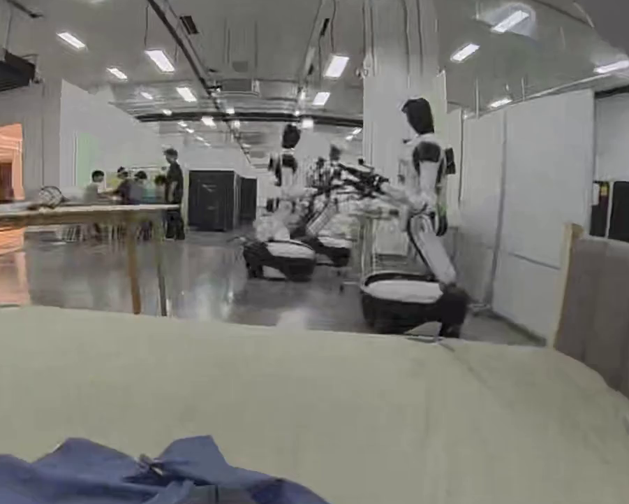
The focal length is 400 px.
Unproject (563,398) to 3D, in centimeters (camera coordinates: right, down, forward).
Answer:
(55.7, 27.8, 72.6)

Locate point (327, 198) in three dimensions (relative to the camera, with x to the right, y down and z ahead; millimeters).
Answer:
(179, -678, 5028)

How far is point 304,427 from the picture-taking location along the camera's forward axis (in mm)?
558

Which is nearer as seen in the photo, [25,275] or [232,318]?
[232,318]

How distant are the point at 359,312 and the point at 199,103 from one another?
6632 millimetres

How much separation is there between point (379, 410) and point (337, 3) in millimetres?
7803

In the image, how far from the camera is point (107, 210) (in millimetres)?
1648

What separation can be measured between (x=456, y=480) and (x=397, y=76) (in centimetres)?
607.8

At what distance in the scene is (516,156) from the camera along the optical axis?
296.7 centimetres

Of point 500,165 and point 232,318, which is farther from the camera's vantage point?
point 500,165

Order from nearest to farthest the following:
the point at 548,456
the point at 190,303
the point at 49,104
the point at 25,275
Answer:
the point at 548,456 < the point at 190,303 < the point at 25,275 < the point at 49,104

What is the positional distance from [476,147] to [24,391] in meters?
3.915

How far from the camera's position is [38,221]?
1.629 meters

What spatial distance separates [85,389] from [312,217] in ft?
15.102

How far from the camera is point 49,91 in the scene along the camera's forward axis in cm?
563.3

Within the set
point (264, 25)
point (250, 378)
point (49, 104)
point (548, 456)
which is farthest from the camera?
point (264, 25)

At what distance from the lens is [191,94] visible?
7.767 m

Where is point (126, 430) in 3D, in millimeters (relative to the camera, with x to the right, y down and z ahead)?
(-260, 249, 470)

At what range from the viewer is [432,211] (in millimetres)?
2502

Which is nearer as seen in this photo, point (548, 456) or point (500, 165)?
point (548, 456)

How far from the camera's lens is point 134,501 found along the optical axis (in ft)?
1.078

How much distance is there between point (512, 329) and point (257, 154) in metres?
6.446

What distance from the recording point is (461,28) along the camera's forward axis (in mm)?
7164
